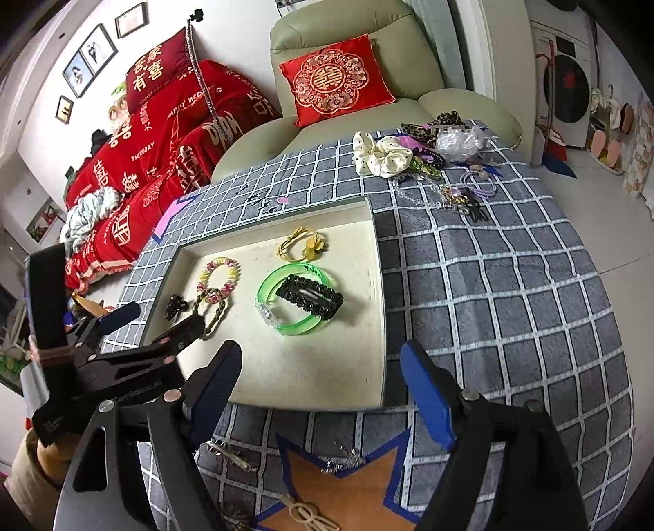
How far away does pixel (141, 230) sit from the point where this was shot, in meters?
Approx. 1.137 m.
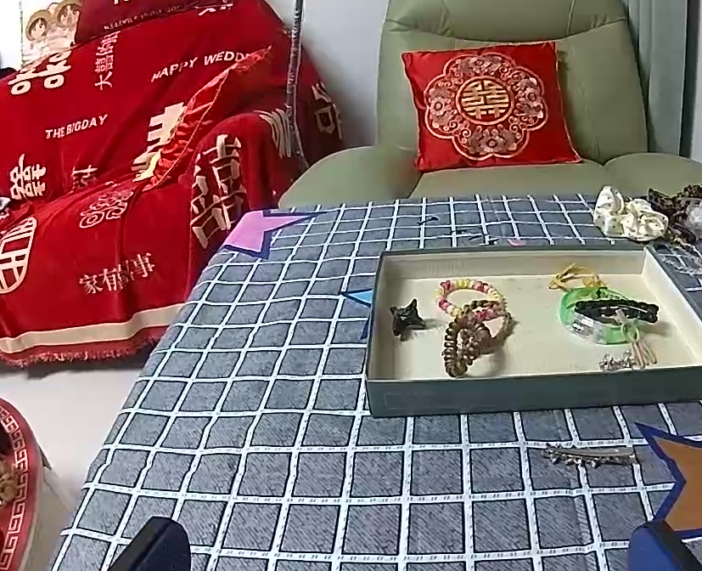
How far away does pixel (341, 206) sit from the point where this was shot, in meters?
Approx. 0.775 m.
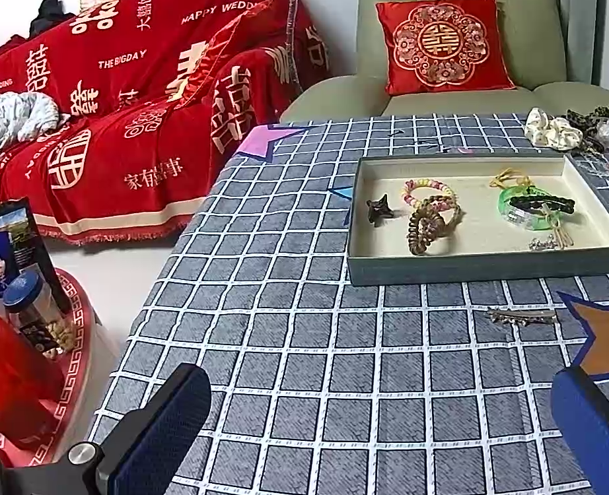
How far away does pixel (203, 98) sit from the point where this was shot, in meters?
Approx. 1.259 m.
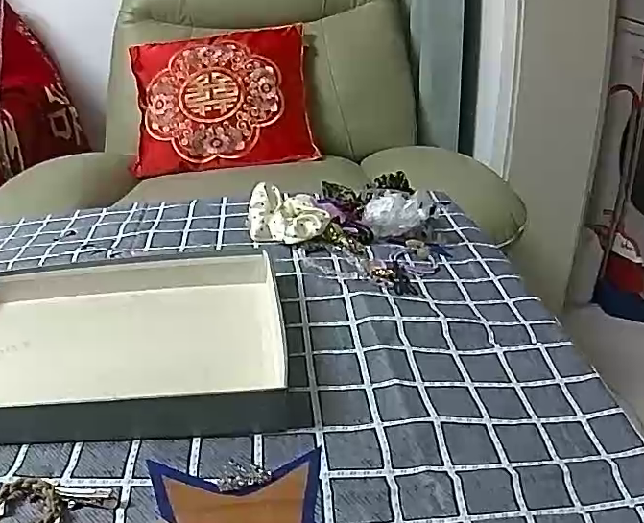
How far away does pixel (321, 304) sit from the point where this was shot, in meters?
Approx. 0.513 m.
